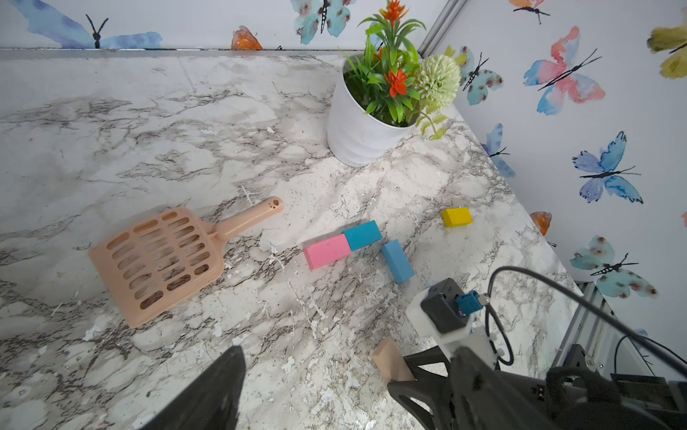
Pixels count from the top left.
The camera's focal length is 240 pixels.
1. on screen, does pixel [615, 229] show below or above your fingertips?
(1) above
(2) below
(1)
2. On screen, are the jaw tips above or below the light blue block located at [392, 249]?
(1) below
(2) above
(1)
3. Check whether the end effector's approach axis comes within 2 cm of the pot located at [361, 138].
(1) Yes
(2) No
(2)
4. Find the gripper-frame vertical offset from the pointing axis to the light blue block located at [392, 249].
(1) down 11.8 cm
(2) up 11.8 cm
(1)
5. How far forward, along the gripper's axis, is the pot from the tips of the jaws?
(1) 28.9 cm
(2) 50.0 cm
(1)
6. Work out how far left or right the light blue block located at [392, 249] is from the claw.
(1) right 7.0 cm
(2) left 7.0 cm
(1)
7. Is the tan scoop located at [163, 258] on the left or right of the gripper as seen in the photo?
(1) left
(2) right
(1)
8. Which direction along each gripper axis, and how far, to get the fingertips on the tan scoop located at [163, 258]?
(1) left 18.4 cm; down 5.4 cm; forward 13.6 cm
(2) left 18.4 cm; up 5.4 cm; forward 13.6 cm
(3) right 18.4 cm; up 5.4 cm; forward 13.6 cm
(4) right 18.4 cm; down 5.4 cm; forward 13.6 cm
(1)
